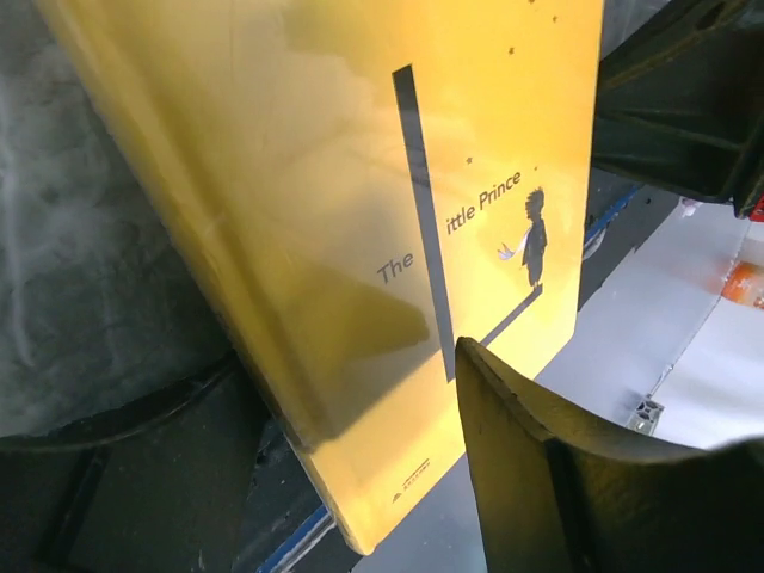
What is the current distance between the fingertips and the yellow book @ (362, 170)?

approximately 6.2 centimeters

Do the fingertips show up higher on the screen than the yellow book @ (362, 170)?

no

